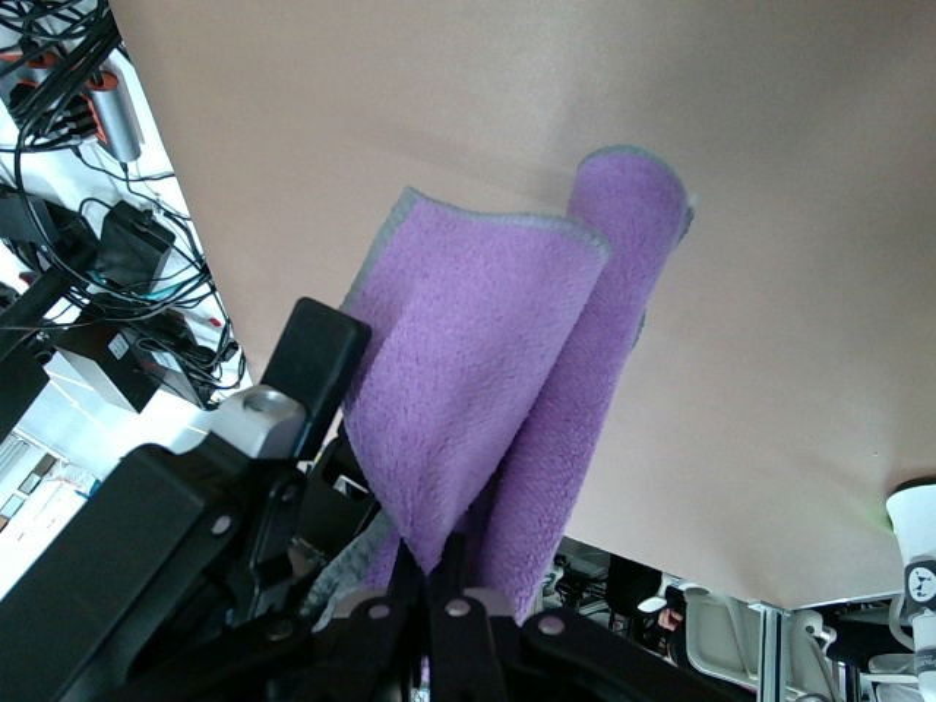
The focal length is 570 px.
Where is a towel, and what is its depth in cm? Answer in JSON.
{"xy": [505, 318], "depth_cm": 15.5}
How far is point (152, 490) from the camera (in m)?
0.148
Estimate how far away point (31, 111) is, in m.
0.498
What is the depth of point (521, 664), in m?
0.107
